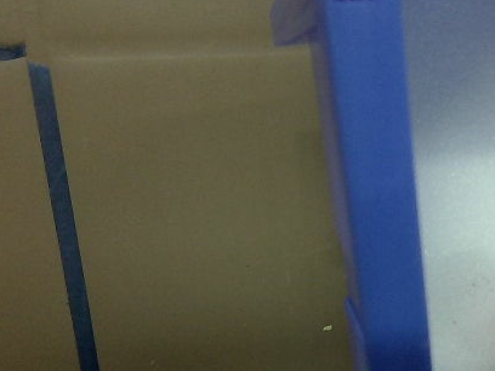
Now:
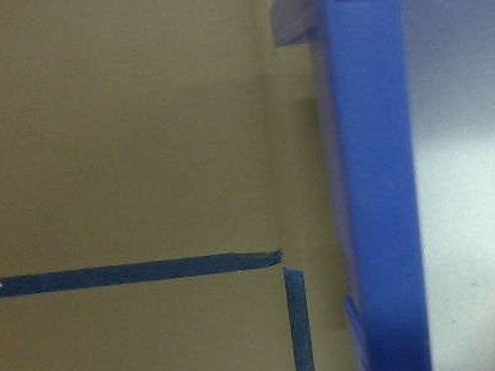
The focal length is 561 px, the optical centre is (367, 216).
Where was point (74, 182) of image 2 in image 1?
out of view
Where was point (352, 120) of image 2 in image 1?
moved
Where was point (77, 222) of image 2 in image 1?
out of view
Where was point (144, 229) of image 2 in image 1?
out of view
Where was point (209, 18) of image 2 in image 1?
out of view
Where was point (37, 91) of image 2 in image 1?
out of view
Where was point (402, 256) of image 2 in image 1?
moved
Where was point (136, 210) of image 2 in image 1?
out of view
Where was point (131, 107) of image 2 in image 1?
out of view
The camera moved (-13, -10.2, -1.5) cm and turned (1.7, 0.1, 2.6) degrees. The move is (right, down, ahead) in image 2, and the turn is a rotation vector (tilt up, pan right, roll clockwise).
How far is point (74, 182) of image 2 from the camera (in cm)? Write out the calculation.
Match in image 1: out of view, so can't triangulate
Depth ≈ 26.9 cm
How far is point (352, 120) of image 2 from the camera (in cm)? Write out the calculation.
Match in image 1: it moved, so can't triangulate
Depth ≈ 9.8 cm
